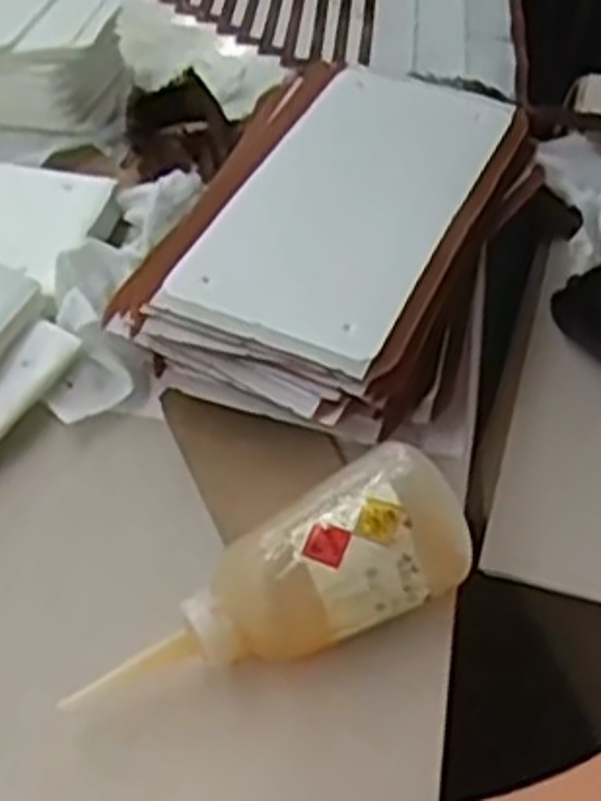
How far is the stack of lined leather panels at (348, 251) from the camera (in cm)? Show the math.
Endpoints: (388, 76), (254, 412)
Physical size: about 20.1 cm
Size in the image = sqrt((388 - 254)^2 + (412 - 76)^2) = 362 px
Focal length: about 1110 px
Depth = focal length * physical size / size in the image = 1110 * 20.1 / 362 = 61.6 cm
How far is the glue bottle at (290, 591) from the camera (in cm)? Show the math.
Endpoints: (60, 708), (437, 465)
Physical size: about 18.2 cm
Size in the image = sqrt((437 - 60)^2 + (708 - 465)^2) = 449 px
Depth = focal length * physical size / size in the image = 1110 * 18.2 / 449 = 45.0 cm
